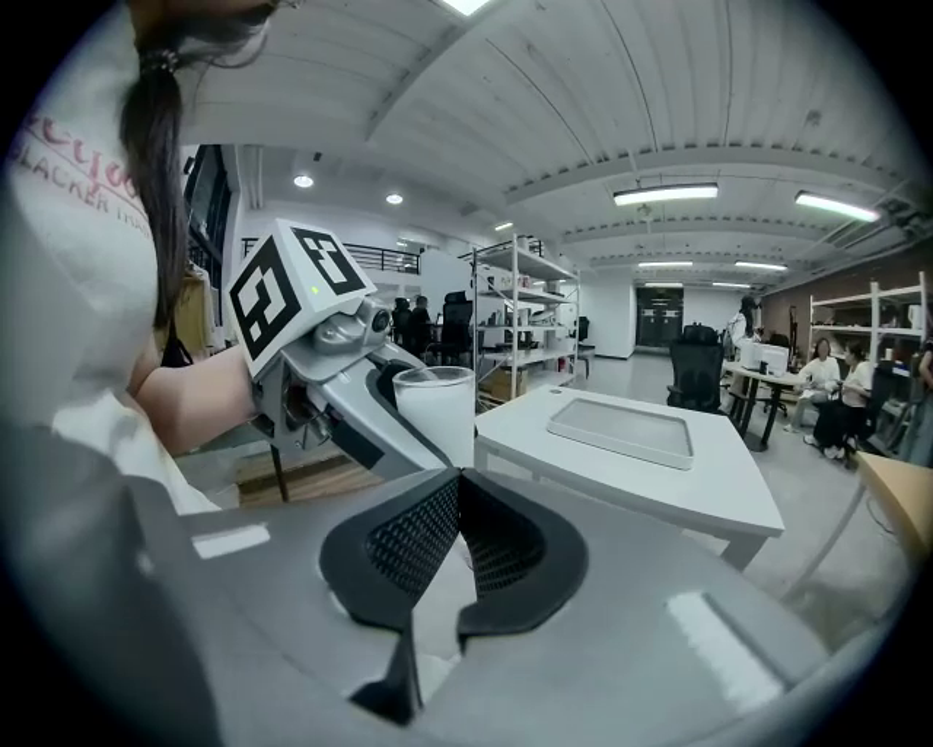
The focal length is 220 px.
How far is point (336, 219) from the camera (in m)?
5.129
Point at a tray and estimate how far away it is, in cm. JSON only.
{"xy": [620, 428], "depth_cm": 49.7}
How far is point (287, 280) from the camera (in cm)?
9.4
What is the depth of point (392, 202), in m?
5.589
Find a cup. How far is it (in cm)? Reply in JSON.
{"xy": [435, 409], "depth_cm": 13.4}
